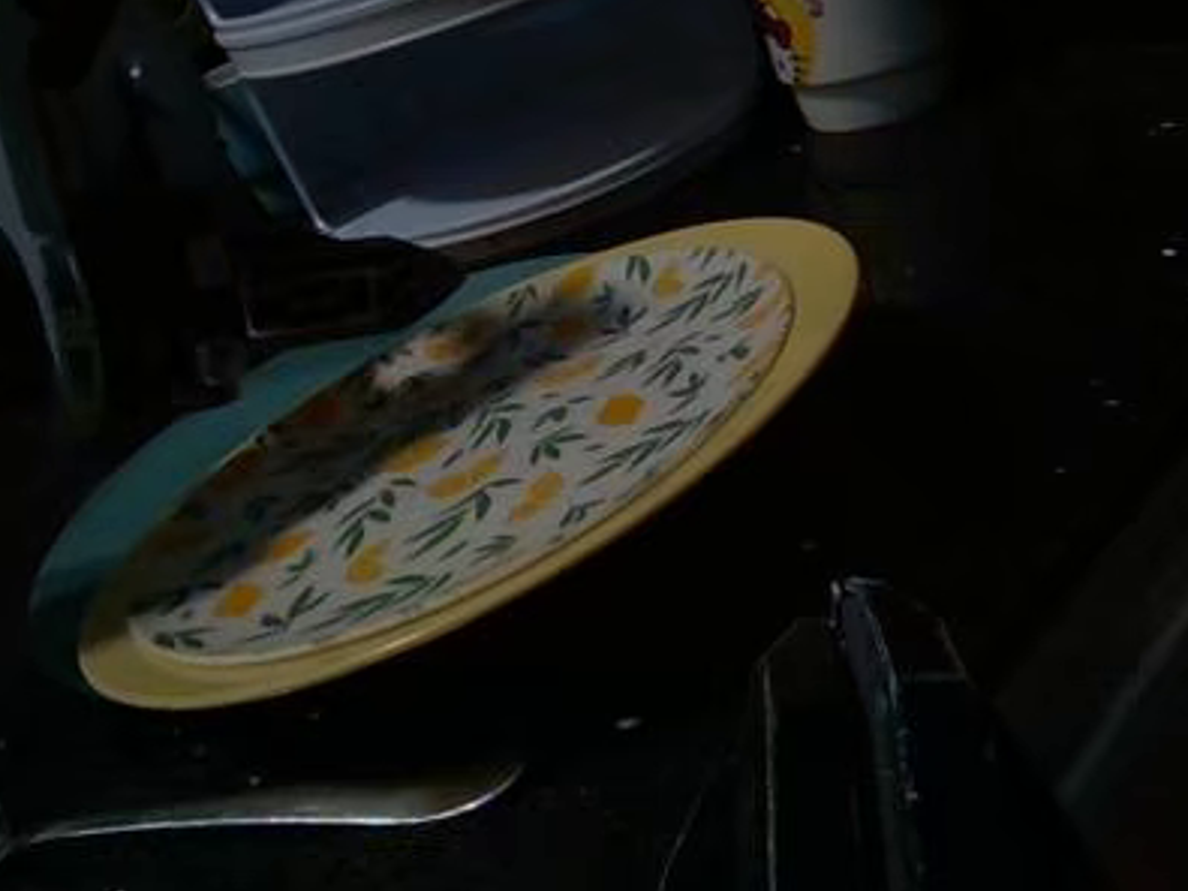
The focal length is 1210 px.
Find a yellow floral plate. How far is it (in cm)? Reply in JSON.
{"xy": [524, 428], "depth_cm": 31.6}
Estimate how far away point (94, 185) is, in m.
0.291
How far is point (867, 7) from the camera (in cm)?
47.6
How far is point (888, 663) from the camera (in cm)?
8.6
